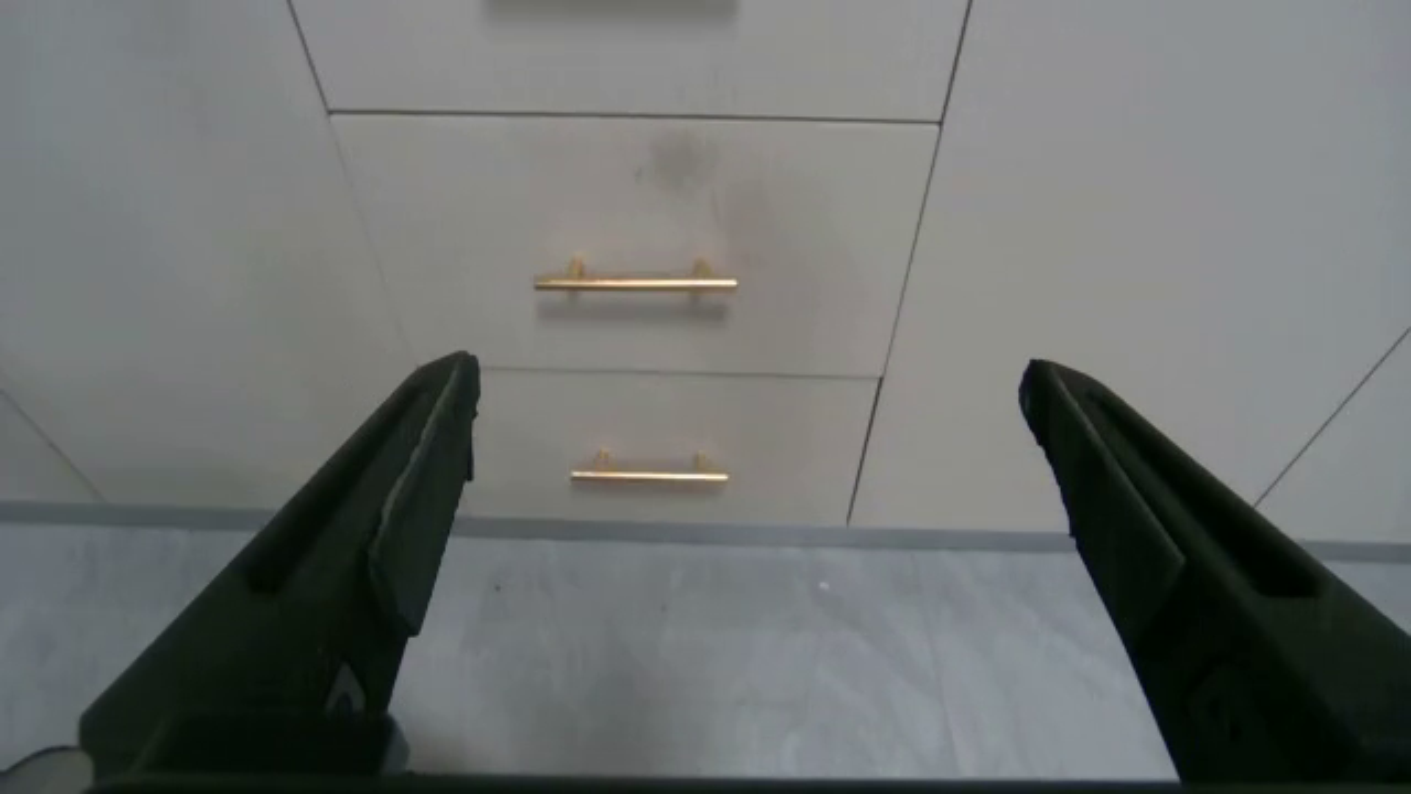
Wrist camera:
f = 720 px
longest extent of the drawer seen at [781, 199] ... 38.9 cm.
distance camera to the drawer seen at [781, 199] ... 48.9 cm.
